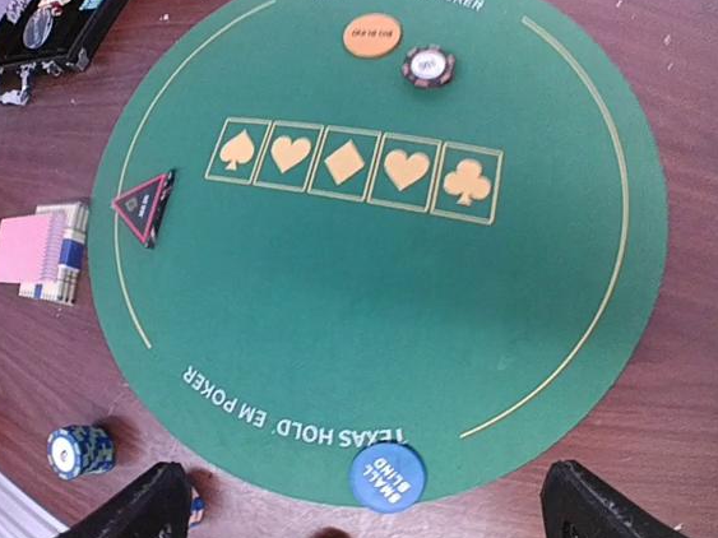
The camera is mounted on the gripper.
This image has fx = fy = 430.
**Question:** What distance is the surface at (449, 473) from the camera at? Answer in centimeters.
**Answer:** Roughly 25.3 cm.

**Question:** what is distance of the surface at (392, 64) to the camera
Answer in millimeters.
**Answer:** Roughly 327 mm.

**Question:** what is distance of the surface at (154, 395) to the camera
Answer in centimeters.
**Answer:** Roughly 29.7 cm.

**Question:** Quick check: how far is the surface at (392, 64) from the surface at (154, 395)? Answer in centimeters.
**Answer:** Roughly 32.3 cm.

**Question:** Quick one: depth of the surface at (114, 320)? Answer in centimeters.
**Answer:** Roughly 31.6 cm.

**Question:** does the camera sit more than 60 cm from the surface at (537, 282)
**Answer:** No.

